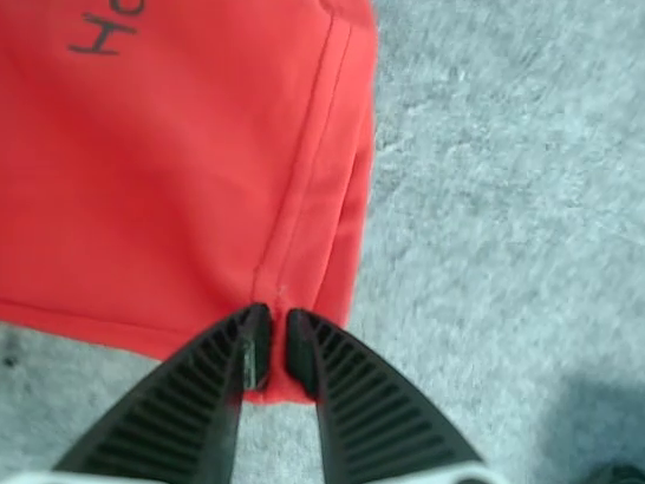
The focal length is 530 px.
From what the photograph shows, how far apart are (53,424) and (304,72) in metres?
0.198

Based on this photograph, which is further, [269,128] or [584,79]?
[584,79]

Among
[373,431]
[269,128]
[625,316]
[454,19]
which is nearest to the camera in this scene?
[373,431]

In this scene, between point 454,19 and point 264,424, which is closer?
point 454,19

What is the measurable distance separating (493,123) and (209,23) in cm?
12.3

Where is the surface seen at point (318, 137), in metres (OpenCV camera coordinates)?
(-0.001, -0.034, 0.173)

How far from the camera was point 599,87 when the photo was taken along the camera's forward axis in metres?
0.221

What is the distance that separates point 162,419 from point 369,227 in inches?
6.02

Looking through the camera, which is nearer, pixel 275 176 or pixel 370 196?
pixel 275 176

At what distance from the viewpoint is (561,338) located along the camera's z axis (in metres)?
0.246

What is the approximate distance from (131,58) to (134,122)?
20mm

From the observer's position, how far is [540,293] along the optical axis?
0.790ft

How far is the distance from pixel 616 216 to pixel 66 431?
0.265 m

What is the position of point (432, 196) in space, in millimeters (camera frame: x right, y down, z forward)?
(48, -20, 231)

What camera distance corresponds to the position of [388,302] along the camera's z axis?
0.790 feet

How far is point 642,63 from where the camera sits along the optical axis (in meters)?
0.219

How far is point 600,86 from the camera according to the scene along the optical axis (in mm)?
221

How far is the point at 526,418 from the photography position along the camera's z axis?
0.255 m

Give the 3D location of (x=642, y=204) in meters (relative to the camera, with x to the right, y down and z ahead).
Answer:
(0.140, -0.016, 0.233)

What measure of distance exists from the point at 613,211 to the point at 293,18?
16.2 cm

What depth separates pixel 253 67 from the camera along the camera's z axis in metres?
0.169

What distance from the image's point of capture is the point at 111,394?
0.249m

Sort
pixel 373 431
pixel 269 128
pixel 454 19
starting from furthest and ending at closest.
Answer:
pixel 454 19
pixel 269 128
pixel 373 431
